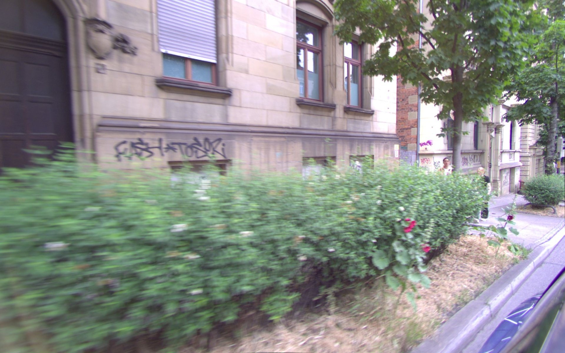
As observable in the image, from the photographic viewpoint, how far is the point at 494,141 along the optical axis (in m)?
16.5

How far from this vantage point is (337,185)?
8.32 feet

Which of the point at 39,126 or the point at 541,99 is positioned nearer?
the point at 39,126

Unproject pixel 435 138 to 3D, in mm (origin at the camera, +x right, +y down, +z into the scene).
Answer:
(5940, -1262, 11086)

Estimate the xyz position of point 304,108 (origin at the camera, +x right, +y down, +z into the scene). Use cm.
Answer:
(58, -138, 652)

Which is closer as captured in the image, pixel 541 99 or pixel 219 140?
pixel 219 140

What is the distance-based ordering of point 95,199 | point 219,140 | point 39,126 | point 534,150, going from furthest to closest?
point 534,150, point 219,140, point 39,126, point 95,199

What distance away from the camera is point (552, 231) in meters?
7.21

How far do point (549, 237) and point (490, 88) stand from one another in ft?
14.2

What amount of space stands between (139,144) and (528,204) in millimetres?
13723

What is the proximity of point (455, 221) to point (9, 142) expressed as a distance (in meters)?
9.59

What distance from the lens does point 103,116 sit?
402cm

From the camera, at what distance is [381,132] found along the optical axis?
8.57 metres

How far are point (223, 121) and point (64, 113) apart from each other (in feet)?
7.55

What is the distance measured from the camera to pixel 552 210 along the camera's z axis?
32.8 ft

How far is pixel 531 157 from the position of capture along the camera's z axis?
890 inches

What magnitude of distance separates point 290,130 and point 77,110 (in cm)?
371

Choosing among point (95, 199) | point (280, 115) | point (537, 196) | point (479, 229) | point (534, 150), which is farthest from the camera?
point (534, 150)

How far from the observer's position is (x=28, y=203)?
51.9 inches

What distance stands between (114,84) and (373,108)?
251 inches

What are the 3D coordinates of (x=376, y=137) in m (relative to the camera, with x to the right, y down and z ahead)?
(2.77, -0.97, 8.27)

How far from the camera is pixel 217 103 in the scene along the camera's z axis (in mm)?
5128

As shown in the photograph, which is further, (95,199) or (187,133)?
(187,133)
